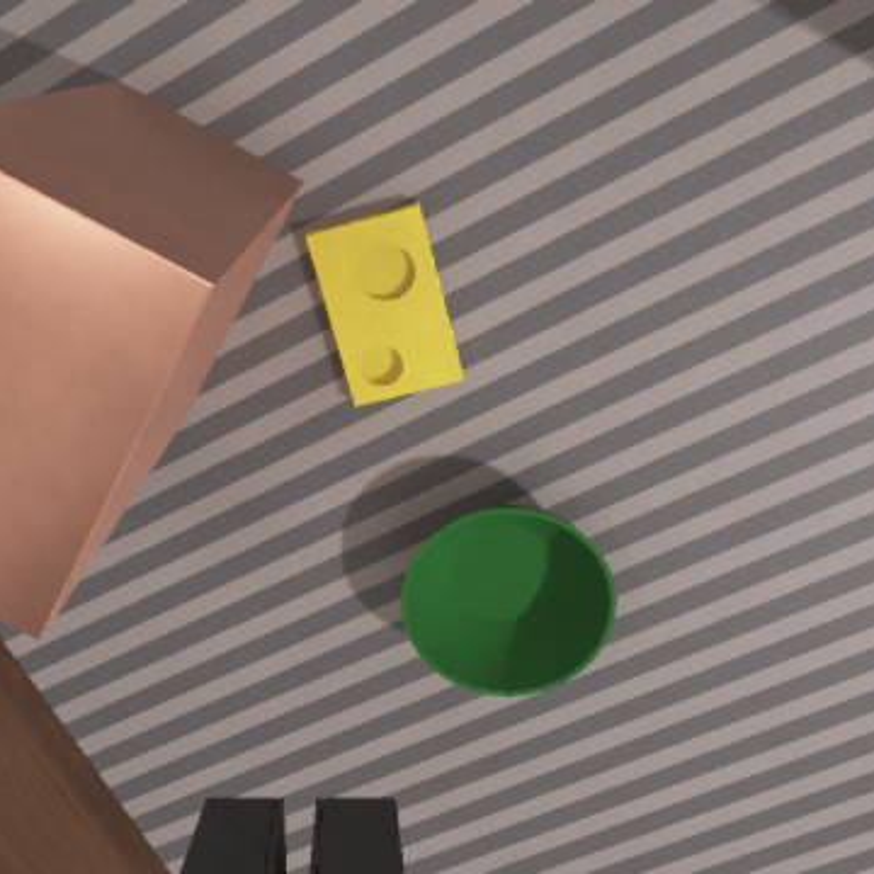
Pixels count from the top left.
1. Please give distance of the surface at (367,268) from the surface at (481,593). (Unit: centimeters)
18.8 centimetres.
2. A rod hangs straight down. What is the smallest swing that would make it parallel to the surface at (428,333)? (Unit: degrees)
90 degrees.
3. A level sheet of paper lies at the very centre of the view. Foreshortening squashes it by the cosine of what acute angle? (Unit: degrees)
21 degrees.
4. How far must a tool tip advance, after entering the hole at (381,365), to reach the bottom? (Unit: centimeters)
0.7 centimetres.
